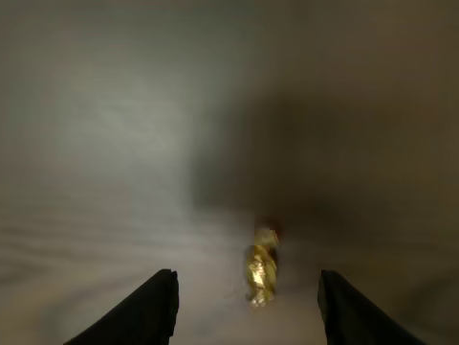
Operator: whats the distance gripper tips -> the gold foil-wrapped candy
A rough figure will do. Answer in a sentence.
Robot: The distance from the fingertips to the gold foil-wrapped candy is 4 in.
